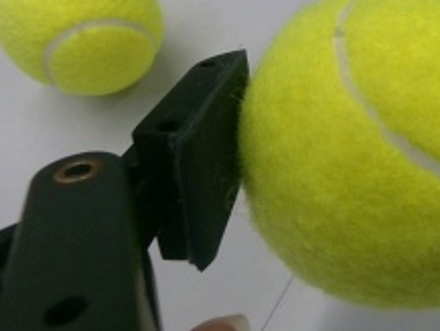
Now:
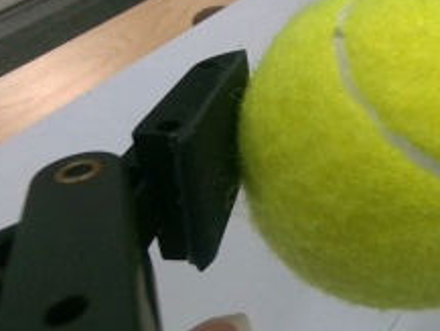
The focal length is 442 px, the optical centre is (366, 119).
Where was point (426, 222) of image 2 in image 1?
moved
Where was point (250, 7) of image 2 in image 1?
out of view
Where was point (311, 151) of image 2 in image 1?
moved
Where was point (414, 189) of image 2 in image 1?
moved
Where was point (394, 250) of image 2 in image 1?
moved
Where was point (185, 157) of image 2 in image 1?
on the gripper
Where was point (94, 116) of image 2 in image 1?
out of view
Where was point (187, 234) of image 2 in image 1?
on the gripper
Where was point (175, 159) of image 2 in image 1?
on the gripper
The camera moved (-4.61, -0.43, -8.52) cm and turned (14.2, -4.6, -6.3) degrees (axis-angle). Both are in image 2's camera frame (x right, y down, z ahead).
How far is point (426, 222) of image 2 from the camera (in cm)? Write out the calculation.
In image 1: it moved, so can't triangulate
Depth by eye ≈ 7.5 cm
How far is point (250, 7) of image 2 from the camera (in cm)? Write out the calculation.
In image 1: out of view, so can't triangulate
Depth by eye ≈ 44.6 cm
